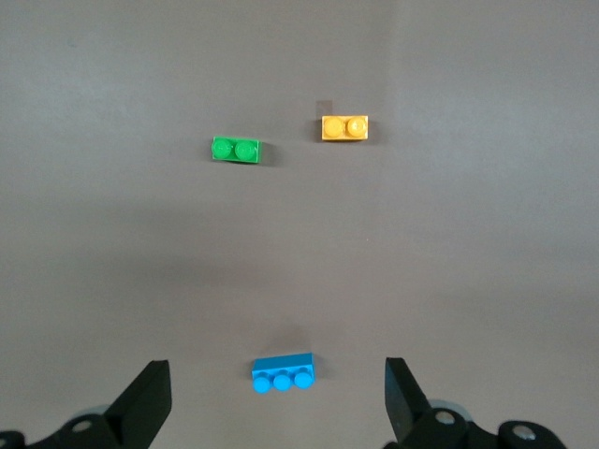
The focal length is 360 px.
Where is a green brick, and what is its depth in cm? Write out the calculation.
Pixel: (227, 149)
Endpoints: (211, 147), (260, 152)
Size in pixels = √((260 − 211)² + (152 − 147)²) = 49 px
True size ≈ 6.5 cm
Distance = focal length × true size ÷ size in pixels = 360 × 6.5 ÷ 49 = 47.8 cm
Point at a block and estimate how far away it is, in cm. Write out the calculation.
Pixel: (284, 371)
Endpoints: (253, 376), (313, 370)
Size in pixels = √((313 − 253)² + (376 − 370)²) = 60 px
True size ≈ 9.3 cm
Distance = focal length × true size ÷ size in pixels = 360 × 9.3 ÷ 60 = 55.8 cm
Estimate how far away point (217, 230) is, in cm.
55.9
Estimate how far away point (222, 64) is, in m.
0.518
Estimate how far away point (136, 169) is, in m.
0.546
